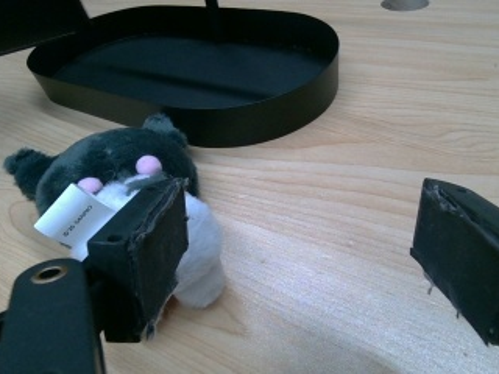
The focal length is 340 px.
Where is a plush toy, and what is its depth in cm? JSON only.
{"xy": [120, 158], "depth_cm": 14.9}
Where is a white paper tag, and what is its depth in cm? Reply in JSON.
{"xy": [74, 218], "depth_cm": 10.7}
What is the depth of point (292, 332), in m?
0.133
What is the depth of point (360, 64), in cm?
27.8
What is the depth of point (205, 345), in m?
0.133
